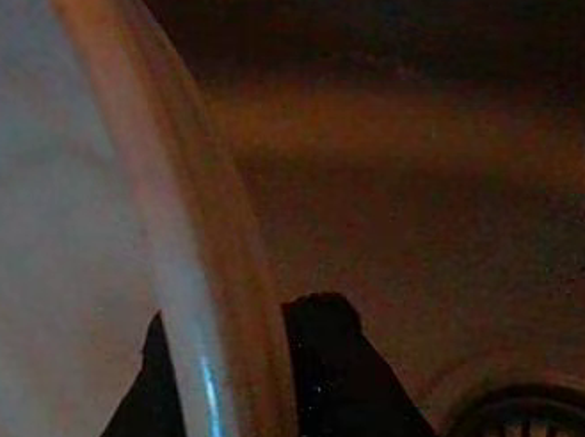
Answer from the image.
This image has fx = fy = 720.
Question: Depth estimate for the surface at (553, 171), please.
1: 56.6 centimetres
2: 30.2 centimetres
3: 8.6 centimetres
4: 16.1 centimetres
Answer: 2: 30.2 centimetres

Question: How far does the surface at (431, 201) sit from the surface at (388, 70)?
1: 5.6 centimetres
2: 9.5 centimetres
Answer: 1: 5.6 centimetres

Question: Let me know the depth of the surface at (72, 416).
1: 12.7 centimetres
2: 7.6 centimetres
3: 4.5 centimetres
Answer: 1: 12.7 centimetres

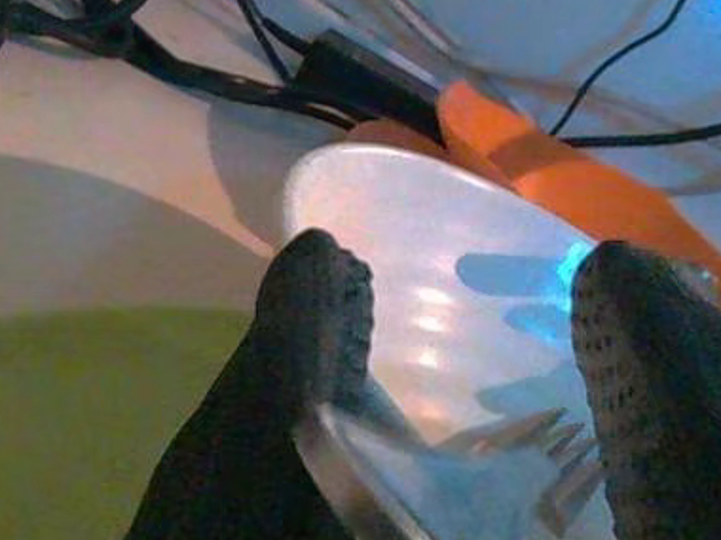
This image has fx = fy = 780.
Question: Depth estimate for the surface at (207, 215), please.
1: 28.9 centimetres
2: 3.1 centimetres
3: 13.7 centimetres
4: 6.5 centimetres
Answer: 1: 28.9 centimetres

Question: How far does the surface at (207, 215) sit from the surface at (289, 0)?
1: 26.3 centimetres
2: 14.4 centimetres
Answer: 1: 26.3 centimetres

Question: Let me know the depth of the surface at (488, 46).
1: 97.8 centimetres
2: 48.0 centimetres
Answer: 2: 48.0 centimetres

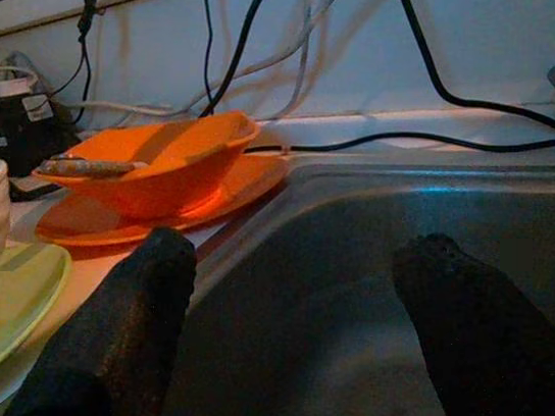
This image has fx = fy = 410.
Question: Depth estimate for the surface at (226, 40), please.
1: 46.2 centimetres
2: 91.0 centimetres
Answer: 1: 46.2 centimetres

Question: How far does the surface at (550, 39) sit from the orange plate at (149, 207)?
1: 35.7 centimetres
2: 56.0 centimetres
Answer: 1: 35.7 centimetres

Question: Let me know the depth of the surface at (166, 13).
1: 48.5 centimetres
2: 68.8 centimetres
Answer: 1: 48.5 centimetres

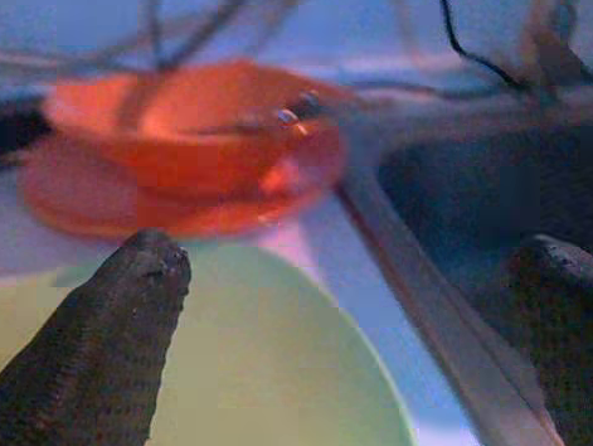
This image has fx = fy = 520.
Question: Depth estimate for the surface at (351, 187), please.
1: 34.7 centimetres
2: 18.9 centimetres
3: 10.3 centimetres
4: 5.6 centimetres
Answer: 1: 34.7 centimetres

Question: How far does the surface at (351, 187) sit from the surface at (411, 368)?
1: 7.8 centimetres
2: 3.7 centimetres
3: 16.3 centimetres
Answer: 3: 16.3 centimetres

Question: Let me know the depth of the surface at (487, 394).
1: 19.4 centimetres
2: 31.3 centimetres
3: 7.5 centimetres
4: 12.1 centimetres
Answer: 1: 19.4 centimetres

